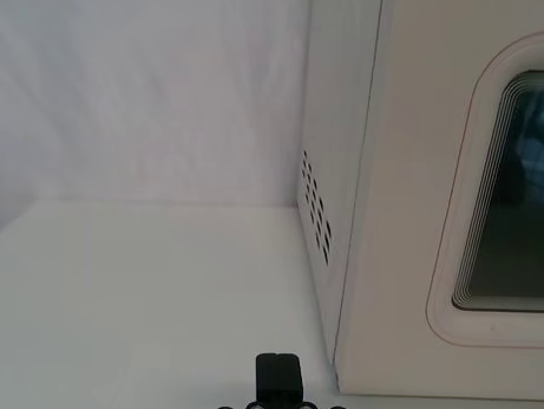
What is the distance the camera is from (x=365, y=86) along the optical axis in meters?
0.211

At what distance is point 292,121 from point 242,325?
24.5 centimetres

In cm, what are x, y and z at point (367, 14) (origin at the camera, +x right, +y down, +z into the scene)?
(4.3, -8.6, 21.4)

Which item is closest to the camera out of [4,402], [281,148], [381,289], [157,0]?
[381,289]

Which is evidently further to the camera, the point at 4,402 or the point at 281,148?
the point at 281,148

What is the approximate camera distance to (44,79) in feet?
1.544

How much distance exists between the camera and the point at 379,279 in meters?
0.228

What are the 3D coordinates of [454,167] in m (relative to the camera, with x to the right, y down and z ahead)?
(0.079, -0.016, 0.207)

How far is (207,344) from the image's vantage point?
0.311 metres

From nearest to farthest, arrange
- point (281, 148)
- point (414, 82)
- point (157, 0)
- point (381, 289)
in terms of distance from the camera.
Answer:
point (414, 82), point (381, 289), point (157, 0), point (281, 148)

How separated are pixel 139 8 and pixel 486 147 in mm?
367

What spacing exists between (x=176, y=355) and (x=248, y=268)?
0.121 metres

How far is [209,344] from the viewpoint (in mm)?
311

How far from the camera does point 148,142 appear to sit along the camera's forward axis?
1.653 ft

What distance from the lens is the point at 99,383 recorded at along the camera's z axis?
0.273 meters

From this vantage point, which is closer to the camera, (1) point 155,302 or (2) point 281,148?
(1) point 155,302

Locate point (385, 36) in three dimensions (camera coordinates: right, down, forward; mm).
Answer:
(45, -67, 188)

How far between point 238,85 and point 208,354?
0.283 metres

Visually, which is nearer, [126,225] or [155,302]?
[155,302]

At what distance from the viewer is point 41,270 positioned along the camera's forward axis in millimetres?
385

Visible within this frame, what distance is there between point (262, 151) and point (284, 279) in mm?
171

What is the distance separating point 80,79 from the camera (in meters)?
0.473

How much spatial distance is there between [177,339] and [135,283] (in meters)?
0.082
